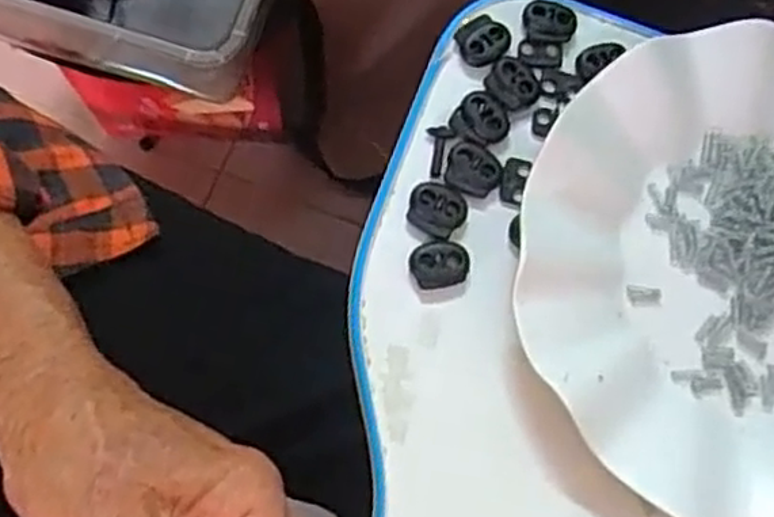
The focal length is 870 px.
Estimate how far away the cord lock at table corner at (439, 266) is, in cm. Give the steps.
Edges: (408, 265), (470, 265)
Real size ≈ 2.3 cm
Apparent size = 470 - 408 = 62 px
Depth = focal length × real size / apparent size = 870 × 2.3 / 62 = 32.3 cm
